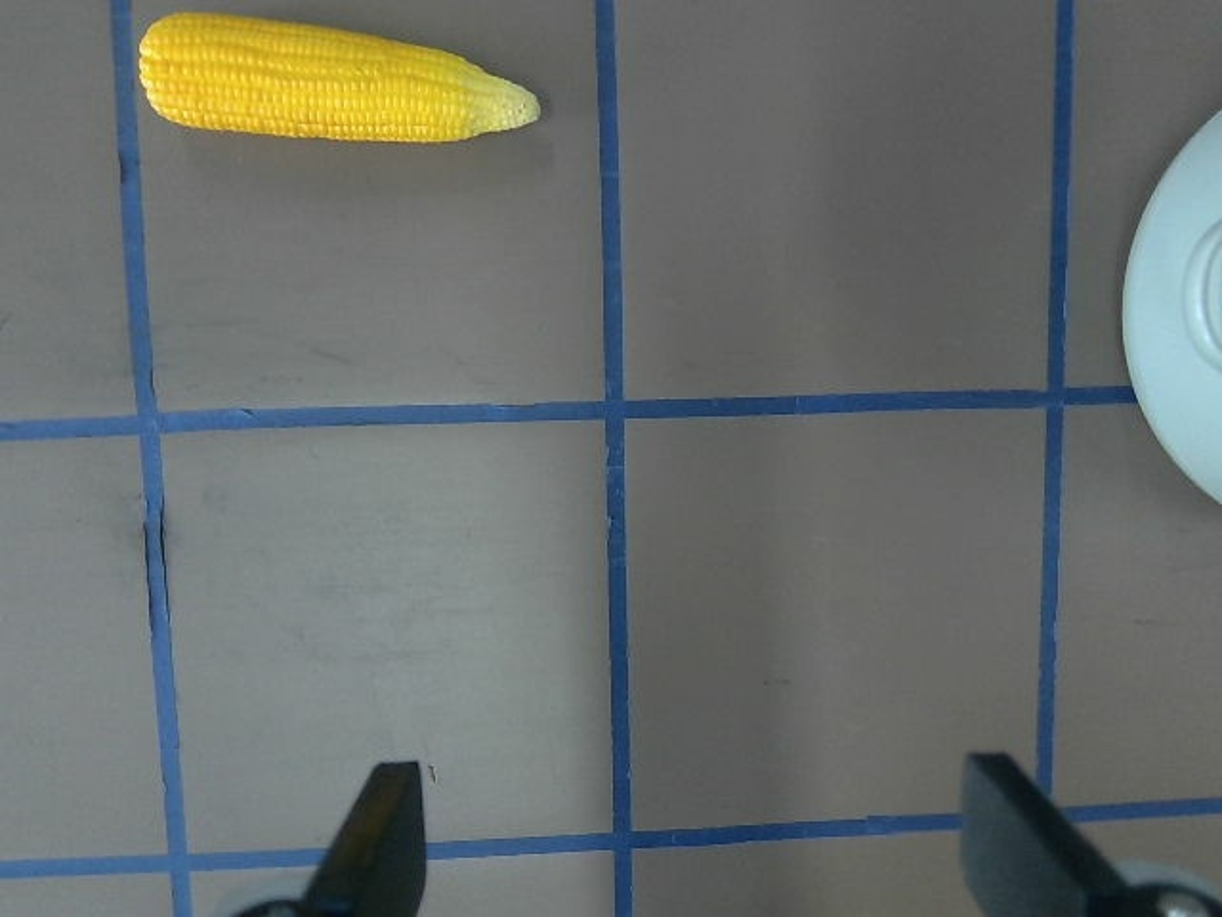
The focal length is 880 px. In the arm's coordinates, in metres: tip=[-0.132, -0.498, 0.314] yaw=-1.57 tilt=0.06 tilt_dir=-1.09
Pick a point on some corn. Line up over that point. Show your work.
Corn: at (327, 106)
Where the gripper would land: (610, 522)
Offset right in the picture ≈ -0.131 m
Offset up in the picture ≈ 0.202 m
Picture right, in the arm's axes = (cos(yaw), sin(yaw)) = (cos(-1.57), sin(-1.57)) = (0.001, -1.000)
Picture up, in the arm's axes = (-sin(yaw), cos(yaw)) = (1.000, 0.001)
Move = offset right * picture right + offset up * picture up = -0.131 * (0.001, -1.000) + 0.202 * (1.000, 0.001) = (0.202, 0.131) m
Target = tip + move = (-0.132, -0.498) + (0.202, 0.131) = (0.070, -0.367) m
Length of the move = sqrt(0.202^2 + 0.131^2) = 0.241 m
Lined up already (within 0.02 m)? 0.241 >= 0.02, so no
